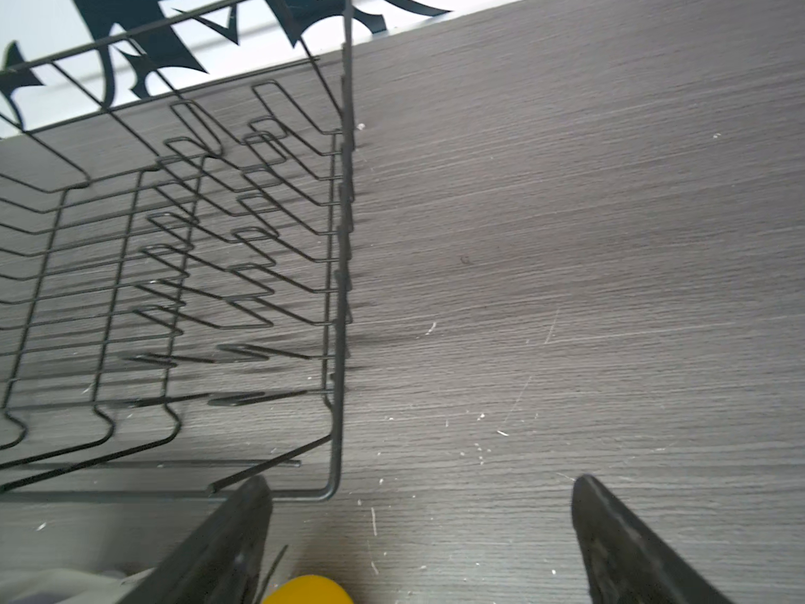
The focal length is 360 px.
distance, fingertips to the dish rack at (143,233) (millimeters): 434
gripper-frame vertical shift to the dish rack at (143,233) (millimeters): 35 down
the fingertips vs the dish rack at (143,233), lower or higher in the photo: lower
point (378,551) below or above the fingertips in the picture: below
